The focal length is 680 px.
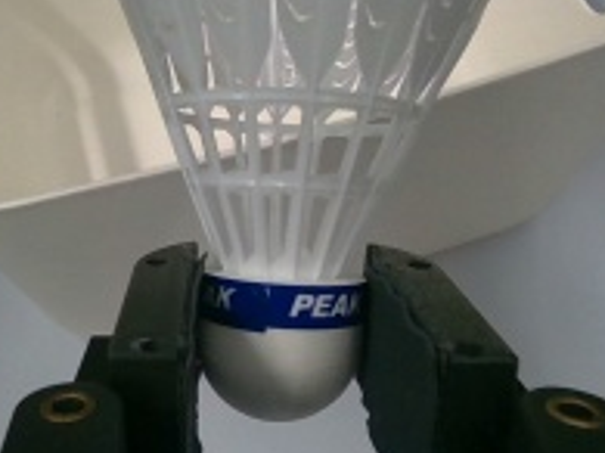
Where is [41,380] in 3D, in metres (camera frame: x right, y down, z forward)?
(-0.119, 0.070, 0.292)

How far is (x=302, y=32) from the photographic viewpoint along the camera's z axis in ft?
0.249

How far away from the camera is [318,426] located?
0.956 ft

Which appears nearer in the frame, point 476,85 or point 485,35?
point 476,85

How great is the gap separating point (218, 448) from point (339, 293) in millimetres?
218

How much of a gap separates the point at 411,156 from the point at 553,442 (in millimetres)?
158

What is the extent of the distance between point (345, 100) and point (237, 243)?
2.2 cm

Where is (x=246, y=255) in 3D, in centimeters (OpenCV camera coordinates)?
(-0.7, 0.4, 8.8)

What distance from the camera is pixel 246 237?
3.44 inches

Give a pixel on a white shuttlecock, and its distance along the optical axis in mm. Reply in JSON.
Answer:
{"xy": [302, 63], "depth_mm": 78}

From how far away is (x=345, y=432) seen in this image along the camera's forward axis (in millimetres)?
291

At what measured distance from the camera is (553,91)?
0.692ft

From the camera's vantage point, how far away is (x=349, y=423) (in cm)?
29.3

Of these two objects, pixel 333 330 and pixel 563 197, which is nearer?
pixel 333 330

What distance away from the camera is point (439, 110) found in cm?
19.5

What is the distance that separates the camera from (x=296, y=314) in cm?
8.7

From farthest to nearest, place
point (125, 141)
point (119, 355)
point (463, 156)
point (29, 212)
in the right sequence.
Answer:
point (125, 141) > point (463, 156) > point (29, 212) > point (119, 355)

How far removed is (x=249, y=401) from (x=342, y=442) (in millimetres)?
210
